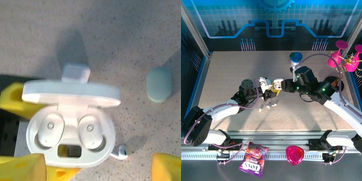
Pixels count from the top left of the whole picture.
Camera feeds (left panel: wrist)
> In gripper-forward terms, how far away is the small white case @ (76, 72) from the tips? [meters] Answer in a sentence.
In the gripper's forward direction, the gap from the tips to the small white case @ (76, 72) measures 0.324 meters.
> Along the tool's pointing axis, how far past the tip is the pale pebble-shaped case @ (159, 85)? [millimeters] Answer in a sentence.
The gripper's remaining advance to be level with the pale pebble-shaped case @ (159, 85) is 248 millimeters.
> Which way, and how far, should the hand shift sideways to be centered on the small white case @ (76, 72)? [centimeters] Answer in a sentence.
Laterally, the small white case @ (76, 72) lies away from the gripper tips by 4.0 centimeters to the left.
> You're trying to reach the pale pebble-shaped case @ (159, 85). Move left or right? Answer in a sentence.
Compared with the jaws, the pale pebble-shaped case @ (159, 85) is off to the right.
